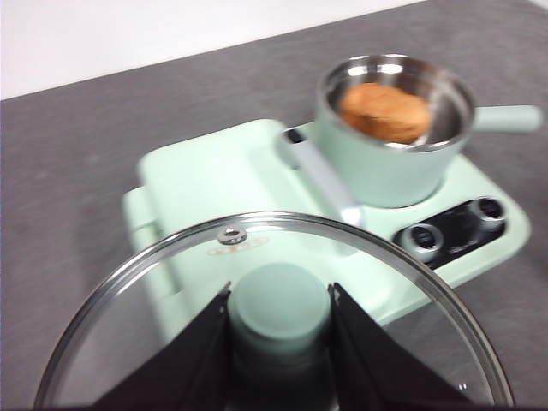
Operator: Point (440, 301) vs point (151, 204), which is nearer the lens? Answer in a sentence.
Robot: I'd say point (440, 301).
Operator: What depth does the camera see point (257, 213) at? Report lengths in cm. Answer in a sentence.
Robot: Its depth is about 19.4 cm.
Operator: Point (500, 102) and point (124, 194): which of them is farther from the lens? Answer in a sentence.
Robot: I think point (500, 102).
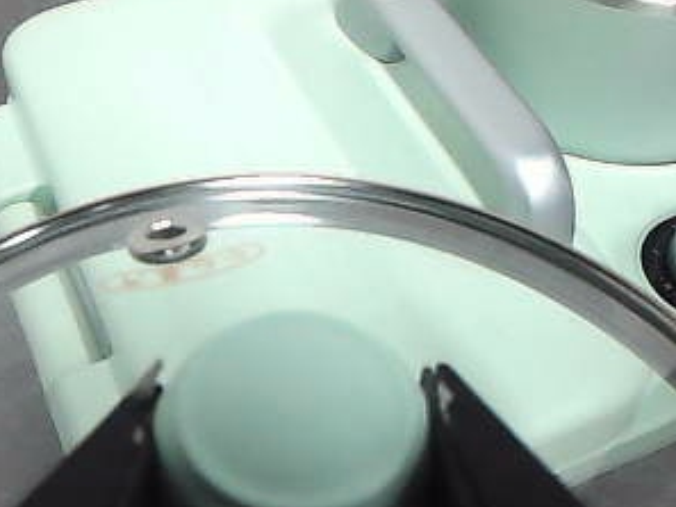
Operator: Point (624, 426) vs point (301, 424), which is nearer the lens? Answer in a sentence.
Robot: I'd say point (301, 424).
Operator: What depth does the camera see point (228, 494) at? Report lengths in cm. Answer in a sentence.
Robot: Its depth is about 10.2 cm.
Operator: Point (165, 364) and point (128, 408): which of them is farther from the lens? Answer in a sentence.
Robot: I think point (165, 364).
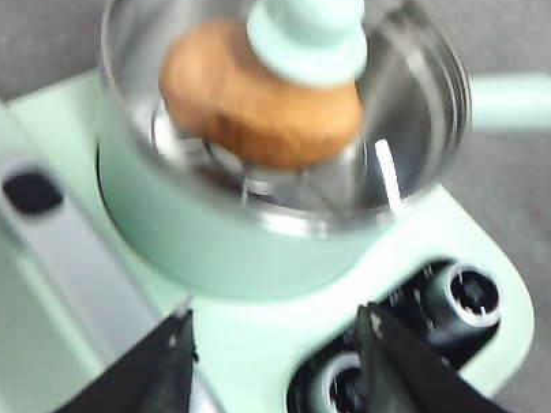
Operator: Point (289, 214) vs point (72, 141), which is nearer the lens? Answer in a sentence.
Robot: I'd say point (289, 214).
Operator: What depth does the camera see point (48, 363) at? Report lengths in cm. Answer in a sentence.
Robot: Its depth is about 23.2 cm.
Operator: Point (146, 6) and point (544, 341): which of them is farther from the lens? Answer in a sentence.
Robot: I think point (544, 341).
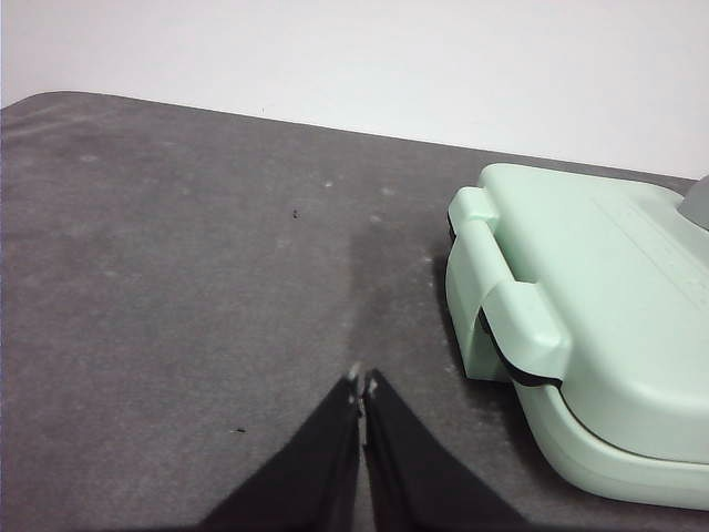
Operator: Point (471, 140) vs point (615, 321), which is nearer the lens? Answer in a sentence.
Robot: I'd say point (615, 321).
Operator: What depth does the camera see point (343, 233) at? Report lengths in cm. Answer in a sentence.
Robot: Its depth is about 44.8 cm.
Operator: Point (99, 490) and point (177, 67): which of them is farther from the lens? Answer in a sentence.
Robot: I think point (177, 67).
